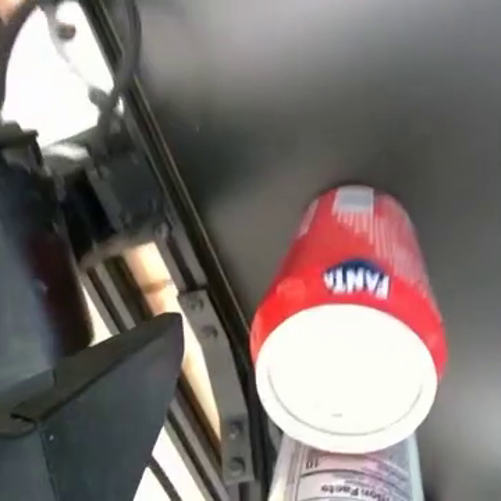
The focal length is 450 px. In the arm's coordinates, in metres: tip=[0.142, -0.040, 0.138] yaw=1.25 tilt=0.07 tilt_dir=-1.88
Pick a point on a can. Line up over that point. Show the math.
Can: pixel (348, 333)
Spot straight below the gripper: (342, 282)
Error right in the picture ≈ 0.002 m
Error up in the picture ≈ -0.012 m
Picture right, in the arm's axes = (cos(yaw), sin(yaw)) = (cos(1.25), sin(1.25)) = (0.315, 0.949)
Picture up, in the arm's axes = (-sin(yaw), cos(yaw)) = (-0.949, 0.315)
Move = error right × picture right + error up × picture up = 0.002 × (0.315, 0.949) + (-0.012) × (-0.949, 0.315) = (0.012, -0.002) m
Goal = tip + move = (0.142, -0.040) + (0.012, -0.002) = (0.154, -0.042) m
Distance to move = √(0.012² + (-0.002)²) = 0.012 m
Lined up before moving (within 0.02 m)? 0.012 < 0.02, so yes
